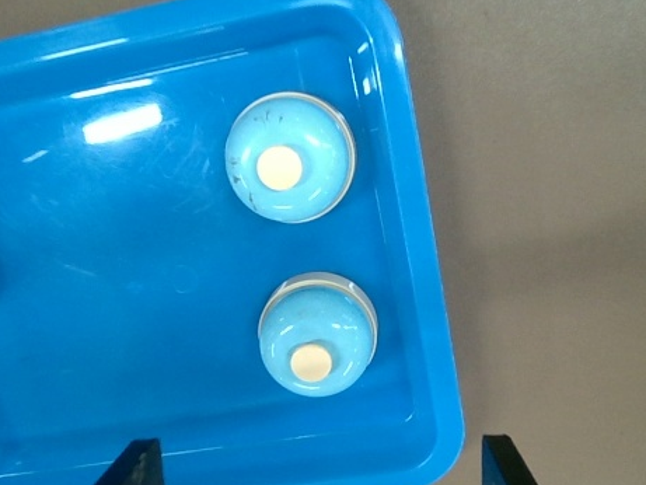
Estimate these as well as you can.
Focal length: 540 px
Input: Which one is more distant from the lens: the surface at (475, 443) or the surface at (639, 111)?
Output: surface at (475, 443)
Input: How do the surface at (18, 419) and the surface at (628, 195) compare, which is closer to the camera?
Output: surface at (628, 195)
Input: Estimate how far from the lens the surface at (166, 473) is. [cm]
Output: 32.4
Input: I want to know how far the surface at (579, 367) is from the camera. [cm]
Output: 29.2
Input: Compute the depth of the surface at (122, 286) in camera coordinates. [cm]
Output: 31.0
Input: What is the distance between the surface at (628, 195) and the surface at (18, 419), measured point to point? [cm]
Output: 37.4
